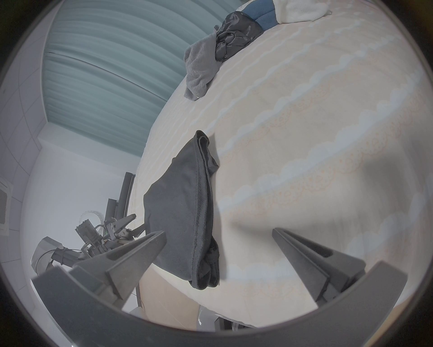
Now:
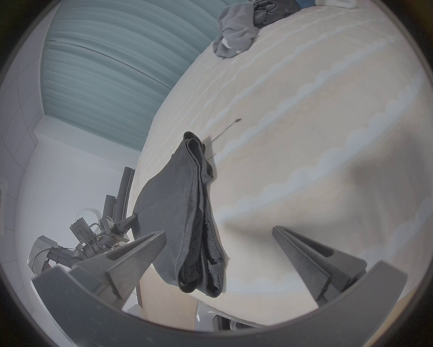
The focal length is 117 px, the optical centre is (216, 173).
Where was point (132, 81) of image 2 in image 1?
[129, 93]
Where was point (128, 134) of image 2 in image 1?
[128, 142]
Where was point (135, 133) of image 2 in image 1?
[134, 141]
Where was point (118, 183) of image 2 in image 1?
[119, 187]
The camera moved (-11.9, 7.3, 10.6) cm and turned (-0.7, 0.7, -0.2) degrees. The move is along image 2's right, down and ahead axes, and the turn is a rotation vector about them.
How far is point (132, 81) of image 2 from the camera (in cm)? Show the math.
Match in image 1: (129, 93)
Lens distortion: too large to triangulate
Depth ≈ 105.7 cm
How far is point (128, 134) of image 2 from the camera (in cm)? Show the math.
Match in image 1: (128, 142)
Lens distortion: too large to triangulate
Depth ≈ 182.4 cm
